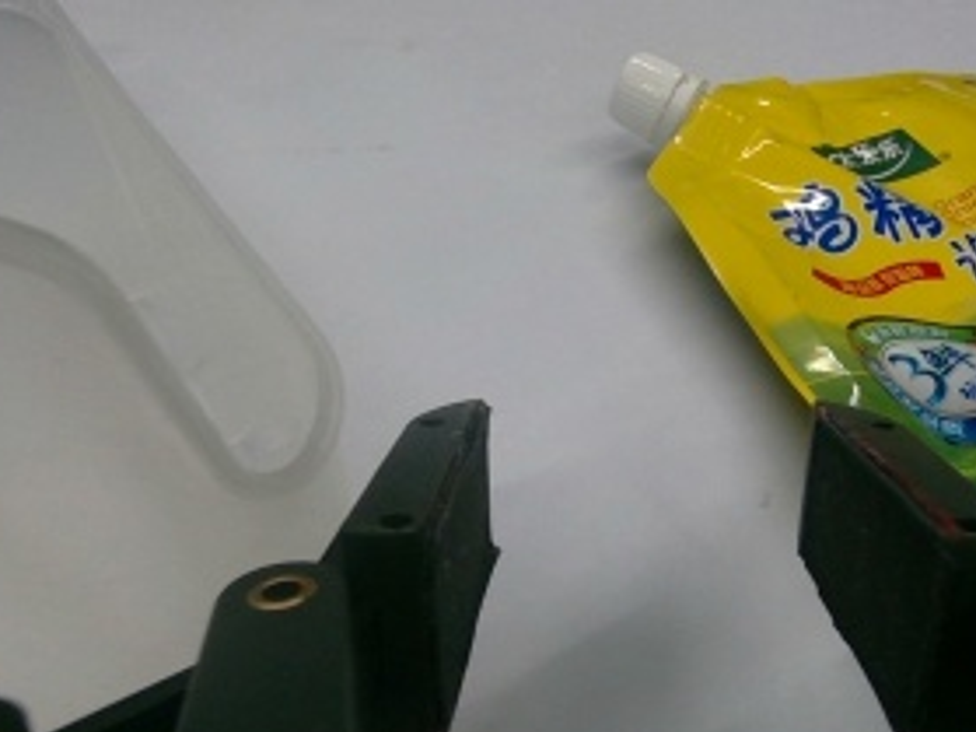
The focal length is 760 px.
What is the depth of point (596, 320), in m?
0.176
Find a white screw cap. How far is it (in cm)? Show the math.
Location: (655, 92)
Endpoints: (637, 135), (673, 63)
Size in the image = sqrt((673 - 637)^2 + (135 - 63)^2) = 80 px
Real size: about 2.0 cm
Depth = focal length * real size / size in the image = 760 * 2.0 / 80 = 19.0 cm
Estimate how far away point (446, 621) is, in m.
0.075
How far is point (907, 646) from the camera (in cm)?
7.4
